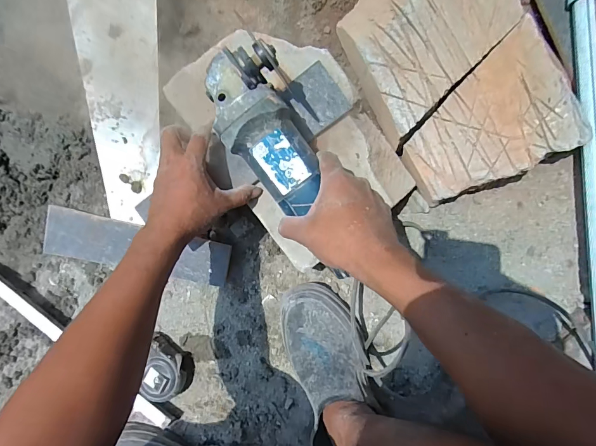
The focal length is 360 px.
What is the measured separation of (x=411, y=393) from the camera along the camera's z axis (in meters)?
0.52

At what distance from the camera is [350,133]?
1.446 ft

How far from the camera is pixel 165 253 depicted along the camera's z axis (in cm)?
35.2

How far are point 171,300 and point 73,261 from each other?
173 mm

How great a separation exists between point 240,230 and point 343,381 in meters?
0.25

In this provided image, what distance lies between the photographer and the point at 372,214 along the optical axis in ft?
1.06

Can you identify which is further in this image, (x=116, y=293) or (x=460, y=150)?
(x=460, y=150)

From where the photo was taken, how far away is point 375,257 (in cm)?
29.7

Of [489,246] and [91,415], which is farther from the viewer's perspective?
[489,246]

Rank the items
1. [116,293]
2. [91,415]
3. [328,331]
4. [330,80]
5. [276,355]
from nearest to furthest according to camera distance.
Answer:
[91,415] → [116,293] → [330,80] → [328,331] → [276,355]

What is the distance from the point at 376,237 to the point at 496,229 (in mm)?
296

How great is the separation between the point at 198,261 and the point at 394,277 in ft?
1.03

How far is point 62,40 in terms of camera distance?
0.51 metres

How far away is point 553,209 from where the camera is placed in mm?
492

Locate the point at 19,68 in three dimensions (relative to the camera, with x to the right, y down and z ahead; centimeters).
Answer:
(-43.0, -24.0, 54.9)

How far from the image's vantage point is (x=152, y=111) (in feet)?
1.67

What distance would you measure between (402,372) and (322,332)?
0.15 meters

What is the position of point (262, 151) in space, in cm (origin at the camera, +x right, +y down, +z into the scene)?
(-3.4, -7.1, 34.8)

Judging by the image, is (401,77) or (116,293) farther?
(401,77)

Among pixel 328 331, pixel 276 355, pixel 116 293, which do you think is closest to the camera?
pixel 116 293

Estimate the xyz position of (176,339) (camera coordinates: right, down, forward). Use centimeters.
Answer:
(-18.3, 17.5, 53.6)

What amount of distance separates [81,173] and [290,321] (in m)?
0.39

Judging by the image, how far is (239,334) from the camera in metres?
0.53
